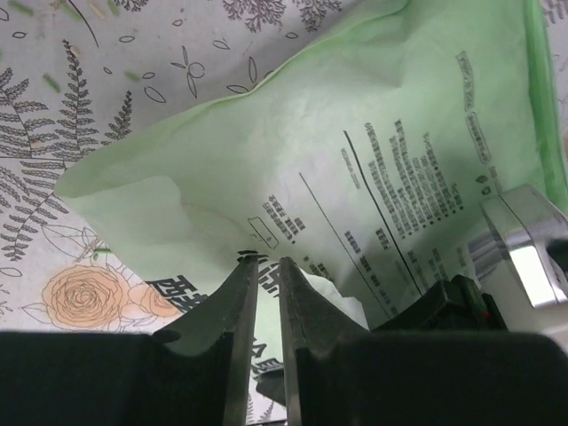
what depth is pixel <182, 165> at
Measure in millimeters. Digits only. 153
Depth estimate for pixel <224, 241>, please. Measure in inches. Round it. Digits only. 6
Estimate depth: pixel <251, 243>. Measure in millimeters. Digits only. 175
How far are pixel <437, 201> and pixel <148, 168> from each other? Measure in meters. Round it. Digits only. 0.15
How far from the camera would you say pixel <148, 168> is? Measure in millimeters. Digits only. 147
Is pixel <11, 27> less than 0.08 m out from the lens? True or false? False
